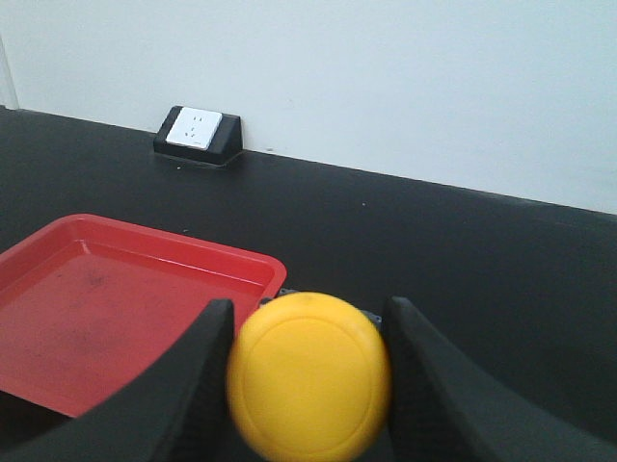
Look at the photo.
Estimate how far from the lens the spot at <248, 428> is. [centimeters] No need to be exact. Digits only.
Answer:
9
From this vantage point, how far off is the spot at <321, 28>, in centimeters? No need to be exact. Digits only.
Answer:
80
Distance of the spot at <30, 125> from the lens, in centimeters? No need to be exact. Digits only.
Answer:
103
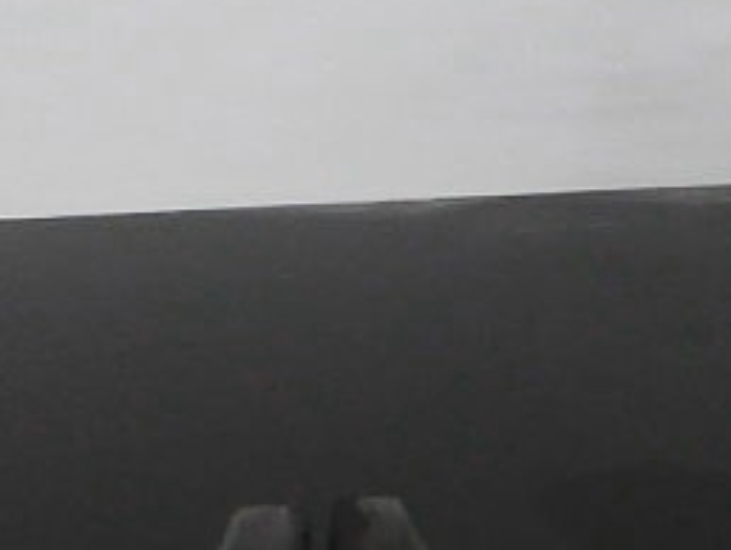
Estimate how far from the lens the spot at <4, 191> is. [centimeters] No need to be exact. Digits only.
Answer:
86
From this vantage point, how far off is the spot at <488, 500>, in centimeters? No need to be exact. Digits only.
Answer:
53
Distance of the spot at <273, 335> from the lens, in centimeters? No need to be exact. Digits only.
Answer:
68
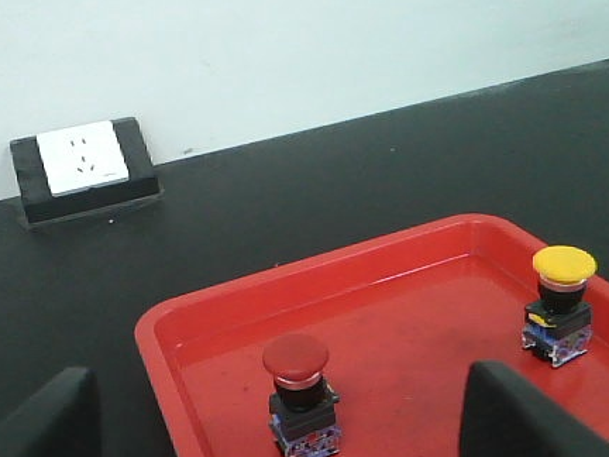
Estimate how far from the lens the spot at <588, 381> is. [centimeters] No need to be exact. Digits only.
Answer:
47
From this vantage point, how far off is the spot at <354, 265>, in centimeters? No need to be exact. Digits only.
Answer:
59
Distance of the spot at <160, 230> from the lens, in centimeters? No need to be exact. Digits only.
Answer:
73
